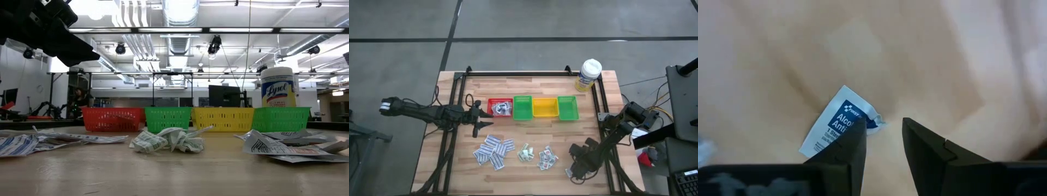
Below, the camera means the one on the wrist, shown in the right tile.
The distance separating the blue-printed packet at (834, 122) from the fingertips is 33 mm.
